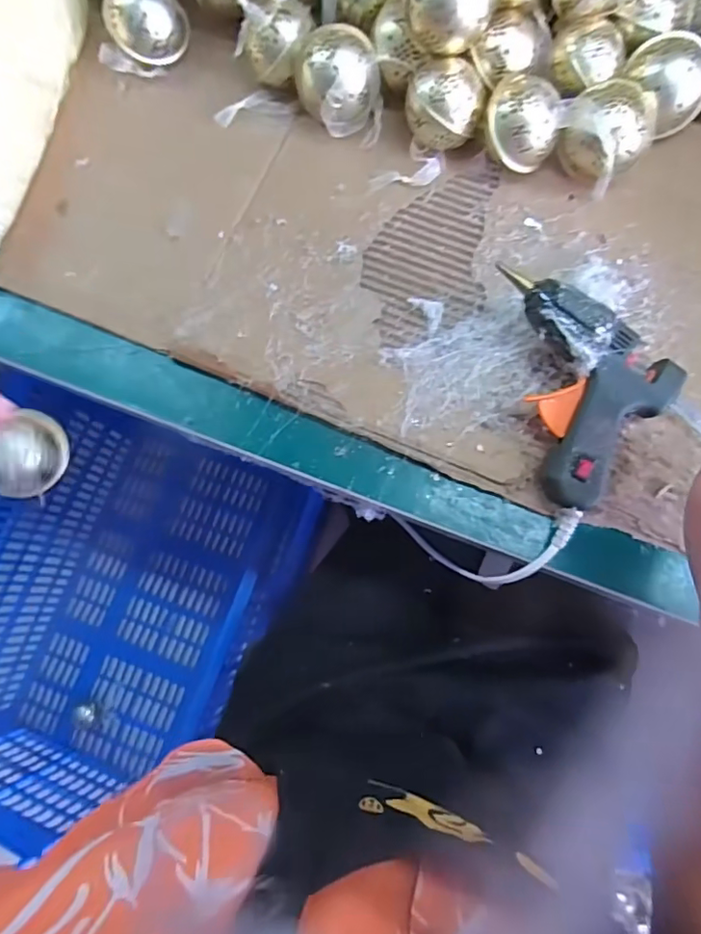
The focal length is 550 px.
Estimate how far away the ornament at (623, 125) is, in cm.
37.9
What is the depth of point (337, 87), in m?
0.38
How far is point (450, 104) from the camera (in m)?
0.37
